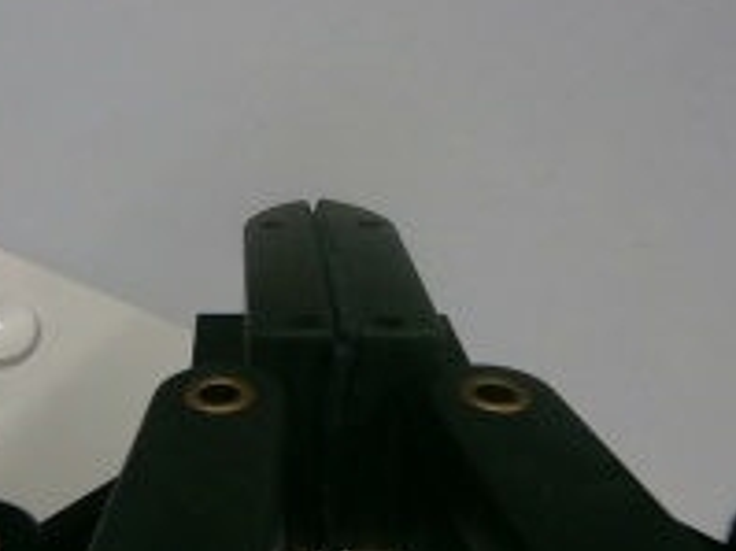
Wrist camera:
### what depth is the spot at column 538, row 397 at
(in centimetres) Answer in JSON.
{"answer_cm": 7.9}

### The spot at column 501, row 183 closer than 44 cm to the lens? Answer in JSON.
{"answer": true}

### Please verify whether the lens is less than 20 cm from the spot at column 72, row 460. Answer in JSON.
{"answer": true}

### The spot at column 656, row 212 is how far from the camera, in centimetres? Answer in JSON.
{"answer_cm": 25.1}

